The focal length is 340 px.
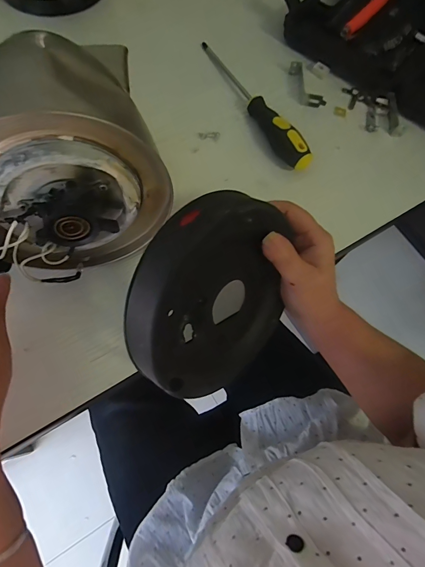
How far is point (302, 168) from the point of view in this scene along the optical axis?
1.222 ft

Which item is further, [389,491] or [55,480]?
[55,480]

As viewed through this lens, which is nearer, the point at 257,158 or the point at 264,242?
the point at 264,242

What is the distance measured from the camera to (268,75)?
0.445 m

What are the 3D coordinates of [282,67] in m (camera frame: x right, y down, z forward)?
(0.091, -0.281, 0.445)

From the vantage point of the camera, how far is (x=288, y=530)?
22.7 cm

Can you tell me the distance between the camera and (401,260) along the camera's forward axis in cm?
57.4

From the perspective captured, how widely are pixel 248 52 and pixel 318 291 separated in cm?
36.5

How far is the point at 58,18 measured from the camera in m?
0.461

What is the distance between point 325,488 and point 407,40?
1.813 ft

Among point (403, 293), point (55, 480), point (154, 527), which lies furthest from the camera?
point (55, 480)

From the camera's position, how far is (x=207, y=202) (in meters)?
0.210

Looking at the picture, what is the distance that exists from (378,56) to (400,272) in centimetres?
32.9

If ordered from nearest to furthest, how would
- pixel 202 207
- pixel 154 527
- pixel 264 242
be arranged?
pixel 202 207, pixel 264 242, pixel 154 527

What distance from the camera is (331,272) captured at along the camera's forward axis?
280 mm

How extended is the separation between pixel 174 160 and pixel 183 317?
0.224 metres

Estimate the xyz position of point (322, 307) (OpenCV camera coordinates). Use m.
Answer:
(0.092, 0.020, 0.283)

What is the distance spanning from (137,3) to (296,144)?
327mm

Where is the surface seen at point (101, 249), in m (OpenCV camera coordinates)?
(-0.104, -0.032, 0.319)

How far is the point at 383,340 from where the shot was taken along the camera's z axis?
0.341 m

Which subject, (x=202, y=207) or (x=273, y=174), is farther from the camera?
(x=273, y=174)

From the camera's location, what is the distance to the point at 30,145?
20.9cm

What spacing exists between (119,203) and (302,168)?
209 mm
